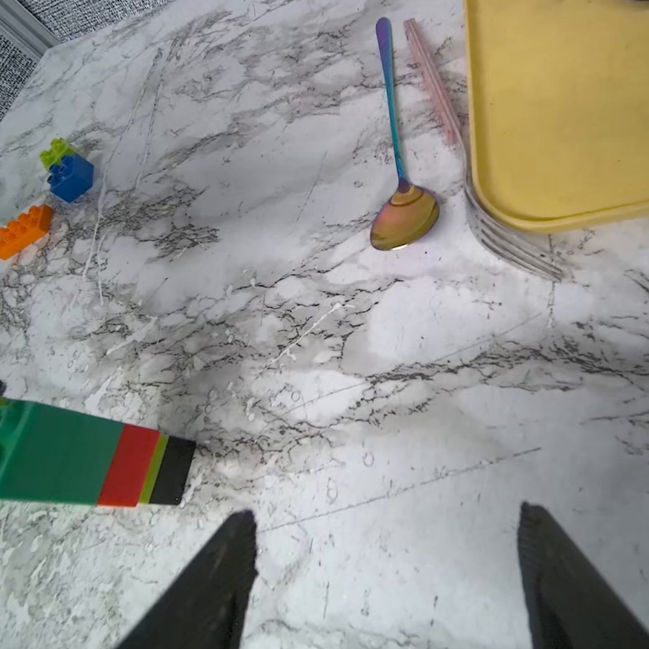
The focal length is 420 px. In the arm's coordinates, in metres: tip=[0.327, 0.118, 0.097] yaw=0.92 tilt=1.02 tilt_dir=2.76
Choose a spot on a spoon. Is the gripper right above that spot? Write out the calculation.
Spoon: pixel (408, 216)
Spot straight below the gripper: (471, 542)
Offset right in the image ≈ -0.016 m
Offset up in the image ≈ 0.142 m
Image right, in the arm's axes = (cos(yaw), sin(yaw)) = (cos(0.92), sin(0.92)) = (0.606, 0.796)
Image up, in the arm's axes = (-sin(yaw), cos(yaw)) = (-0.796, 0.606)
Move = offset right × image right + offset up × image up = -0.016 × (0.606, 0.796) + 0.142 × (-0.796, 0.606) = (-0.123, 0.073) m
Goal = tip + move = (0.327, 0.118) + (-0.123, 0.073) = (0.204, 0.191) m
Distance to move = √((-0.123)² + 0.073²) = 0.143 m
Lined up (within 0.02 m)? 0.143 ≥ 0.02, so no
